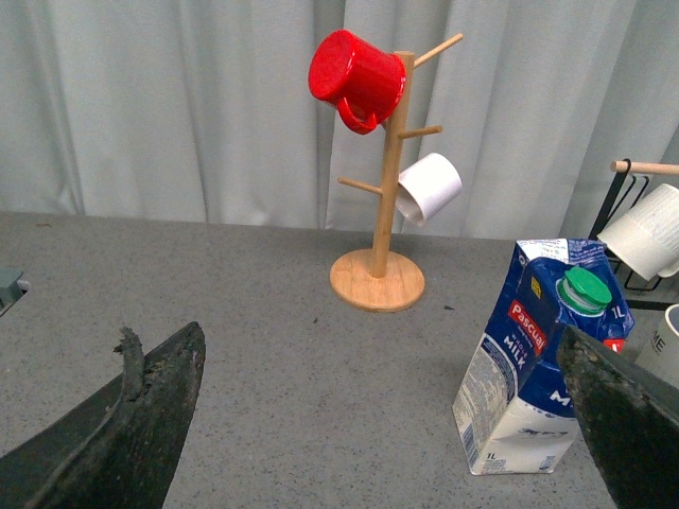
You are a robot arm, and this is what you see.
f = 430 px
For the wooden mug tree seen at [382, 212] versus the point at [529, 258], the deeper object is the wooden mug tree seen at [382, 212].
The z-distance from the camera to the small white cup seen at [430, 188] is 496mm.
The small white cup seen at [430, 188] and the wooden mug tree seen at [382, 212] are 63mm apart.
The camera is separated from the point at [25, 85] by 589mm.
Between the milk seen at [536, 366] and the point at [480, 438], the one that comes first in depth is the milk seen at [536, 366].
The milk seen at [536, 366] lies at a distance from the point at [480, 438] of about 105mm.
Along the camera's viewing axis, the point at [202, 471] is 350mm out.
